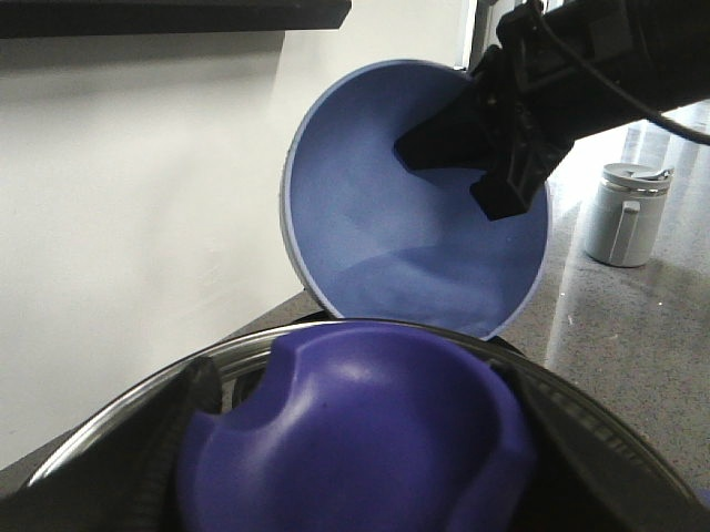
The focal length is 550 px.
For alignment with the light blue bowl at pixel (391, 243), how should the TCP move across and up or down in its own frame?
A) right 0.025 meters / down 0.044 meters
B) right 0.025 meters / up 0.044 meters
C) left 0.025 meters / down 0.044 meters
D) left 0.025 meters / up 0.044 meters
A)
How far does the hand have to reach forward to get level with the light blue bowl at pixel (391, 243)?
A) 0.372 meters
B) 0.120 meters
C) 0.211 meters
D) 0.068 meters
C)
